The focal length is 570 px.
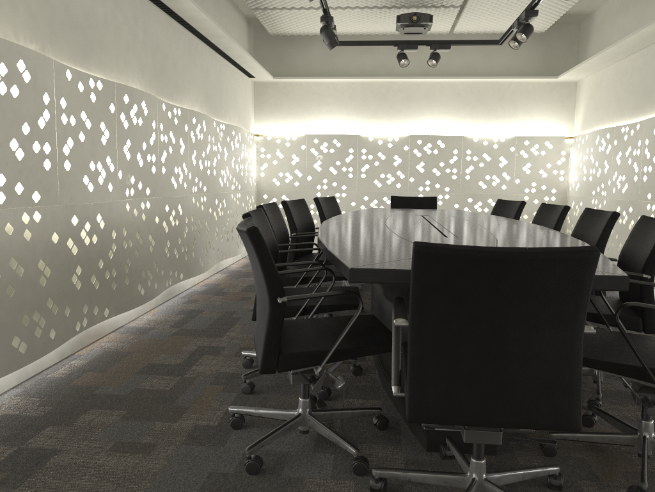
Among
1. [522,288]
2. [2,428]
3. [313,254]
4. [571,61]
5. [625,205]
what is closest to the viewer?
[522,288]

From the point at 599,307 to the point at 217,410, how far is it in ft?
5.27

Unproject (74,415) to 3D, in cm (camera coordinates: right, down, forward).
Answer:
(-95, 64, 213)

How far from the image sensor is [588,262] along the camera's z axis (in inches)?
49.7

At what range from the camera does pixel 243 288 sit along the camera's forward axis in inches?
182

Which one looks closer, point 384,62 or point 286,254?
point 286,254

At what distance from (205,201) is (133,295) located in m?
1.72

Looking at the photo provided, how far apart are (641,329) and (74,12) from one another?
2.95 metres

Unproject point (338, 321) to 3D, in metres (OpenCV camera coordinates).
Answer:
(0.04, 0.27, 2.03)

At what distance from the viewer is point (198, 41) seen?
185 inches

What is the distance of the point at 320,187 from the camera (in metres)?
6.80

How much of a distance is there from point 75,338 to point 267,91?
14.8 feet

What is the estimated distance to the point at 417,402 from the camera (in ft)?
4.51

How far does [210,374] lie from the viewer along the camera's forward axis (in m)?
2.60

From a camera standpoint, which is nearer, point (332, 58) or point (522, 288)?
point (522, 288)

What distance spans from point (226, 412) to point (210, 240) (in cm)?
293

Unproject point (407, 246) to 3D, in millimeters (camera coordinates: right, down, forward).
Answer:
(293, 1, 2071)

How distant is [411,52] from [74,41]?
177 inches

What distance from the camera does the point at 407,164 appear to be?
6.54 metres

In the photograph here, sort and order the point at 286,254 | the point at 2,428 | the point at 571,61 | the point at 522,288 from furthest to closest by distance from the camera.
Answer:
the point at 571,61, the point at 286,254, the point at 2,428, the point at 522,288

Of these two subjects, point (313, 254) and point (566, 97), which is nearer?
point (313, 254)

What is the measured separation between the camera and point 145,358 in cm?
281

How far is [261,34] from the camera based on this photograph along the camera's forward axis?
21.8 feet
